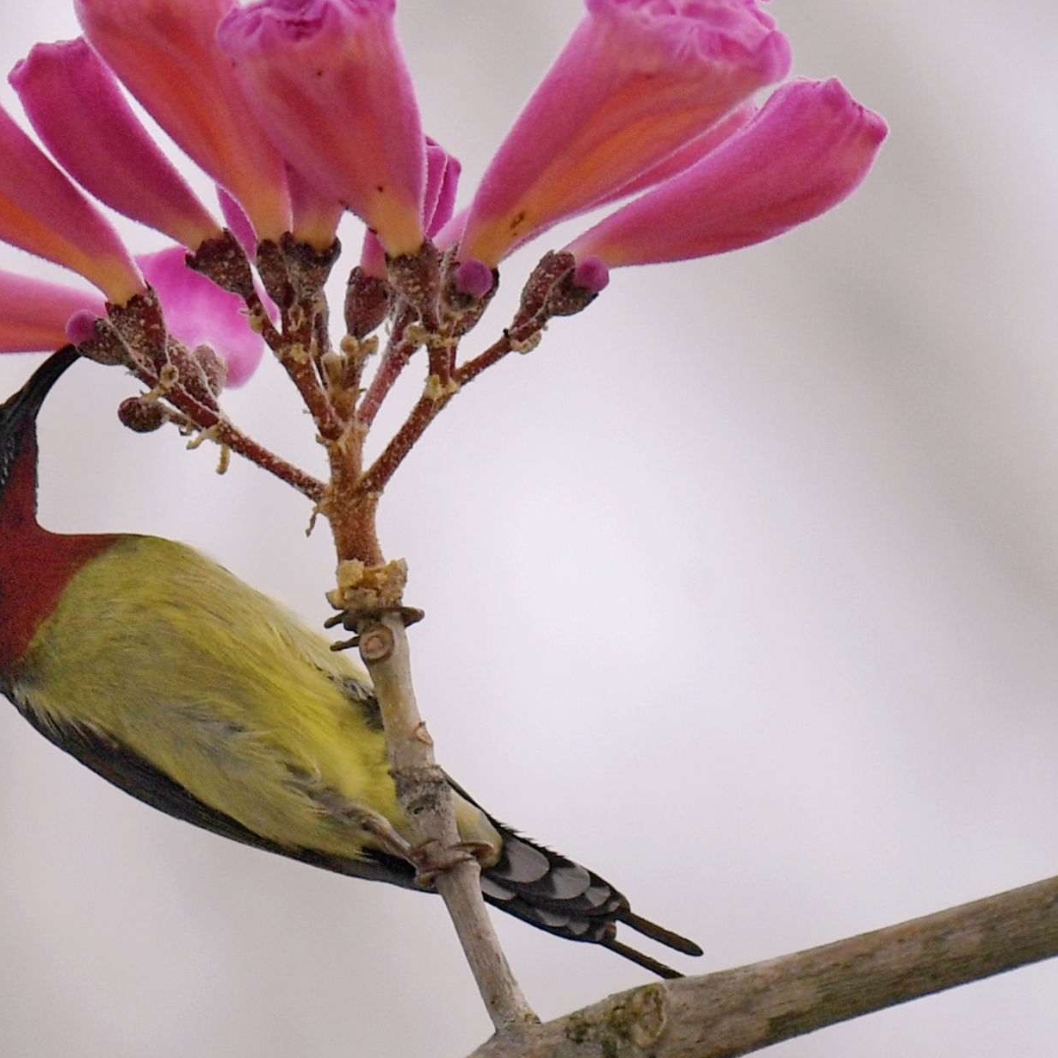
Input: how far between the flower stalk at x=283, y=213 and the thin twig at x=436, y=819
Report lengths in cm.
Output: 5.8 cm.
Input: Looking at this photo, what's the depth of the flower stalk at x=283, y=213? Report lengths in cm.
Output: 22.9 cm.
Input: In the real world, how wide is the thin twig at x=436, y=819? Report lengths in cm.
Output: 0.4 cm.
Input: Length of the thin twig at x=436, y=819 (longest side)? Report lengths in cm.
Output: 4.0 cm.
Input: distance camera the thin twig at x=436, y=819
Report lengths in cm.
Output: 23.3 cm.
